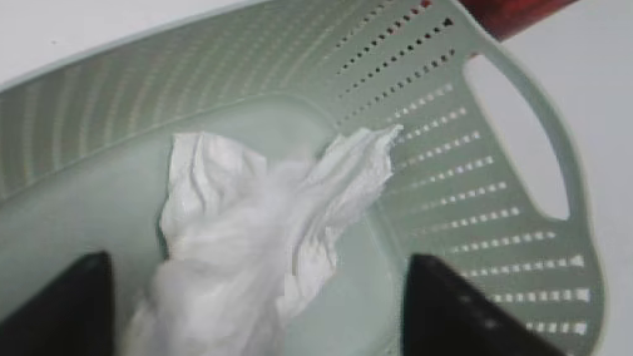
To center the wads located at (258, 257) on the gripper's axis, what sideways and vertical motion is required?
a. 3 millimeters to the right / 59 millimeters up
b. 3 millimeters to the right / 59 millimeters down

b

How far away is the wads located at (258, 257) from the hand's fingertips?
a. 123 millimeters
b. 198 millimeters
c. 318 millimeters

a

